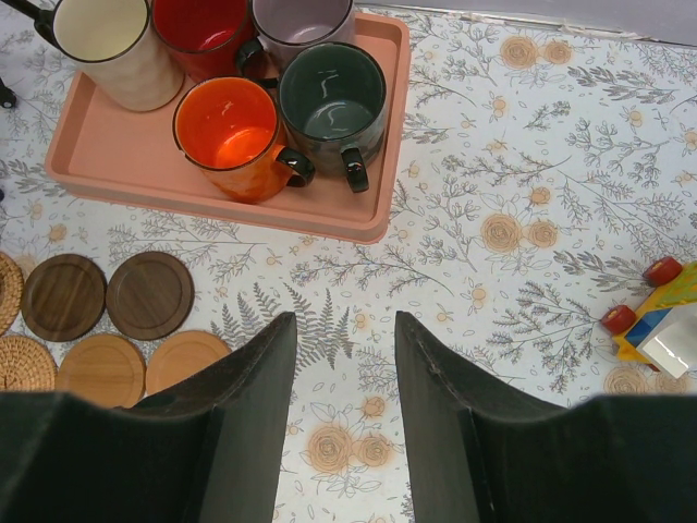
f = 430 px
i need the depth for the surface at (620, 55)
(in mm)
450
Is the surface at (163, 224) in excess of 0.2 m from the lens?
Yes
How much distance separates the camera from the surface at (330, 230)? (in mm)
414
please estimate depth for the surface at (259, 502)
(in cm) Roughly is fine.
9
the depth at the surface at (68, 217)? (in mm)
453
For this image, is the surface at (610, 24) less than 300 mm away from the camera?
No
